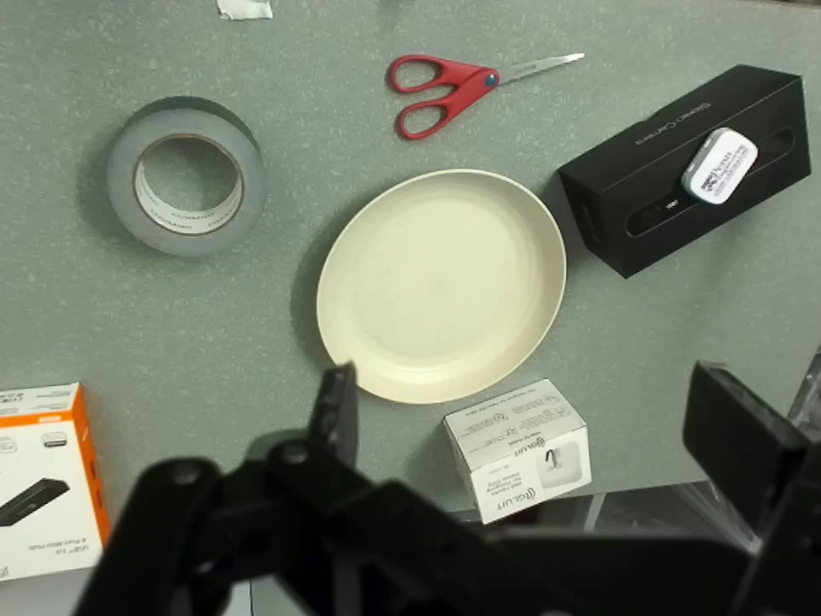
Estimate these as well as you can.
| width (the small white box near <519, 437>) | 0.142 metres |
| the small white box near <519, 437> range from camera | 0.664 metres |
| the plate depth from viewpoint | 0.624 metres |
| Distance (the plate near <443, 276>, the small white box near <519, 437>) | 0.192 metres |
